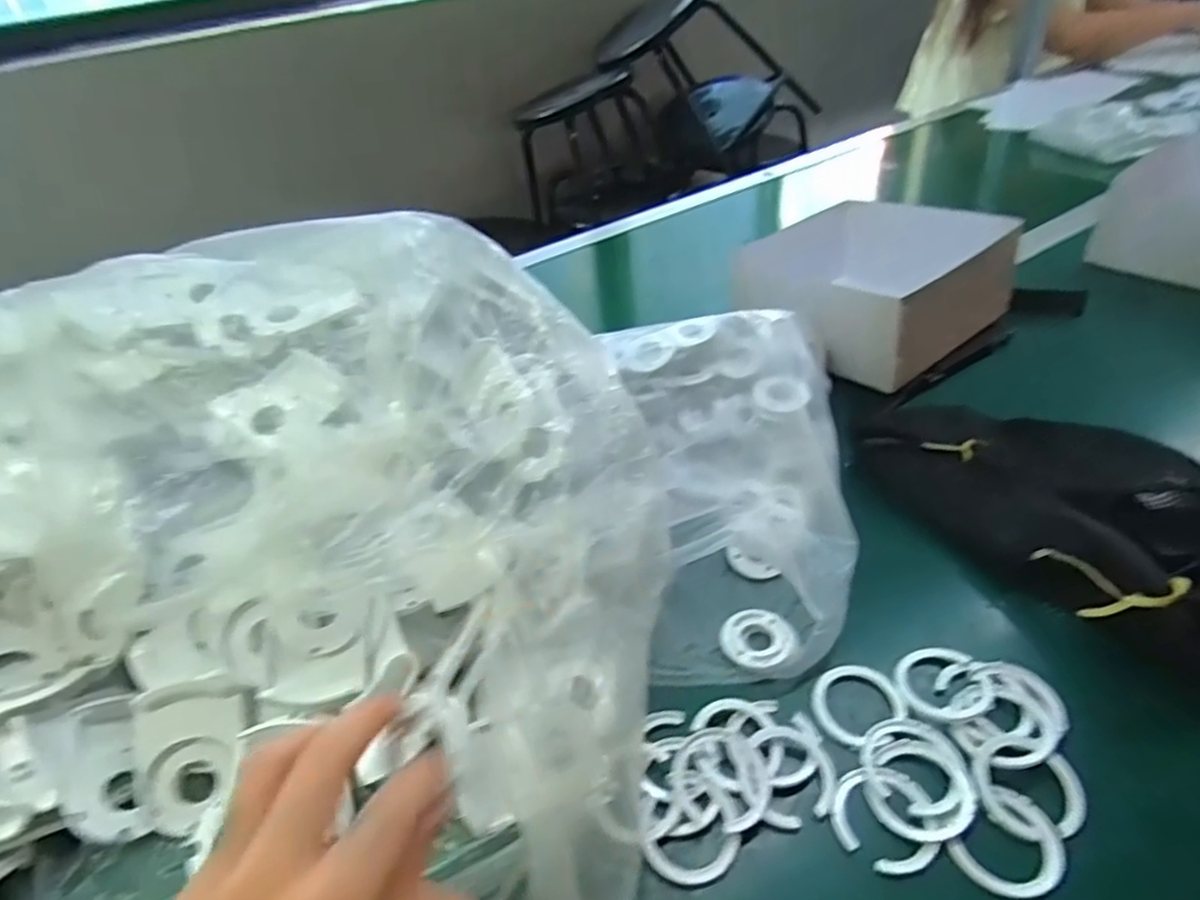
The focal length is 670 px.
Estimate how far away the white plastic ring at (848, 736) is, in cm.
39.9
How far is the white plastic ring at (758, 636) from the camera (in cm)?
43.2
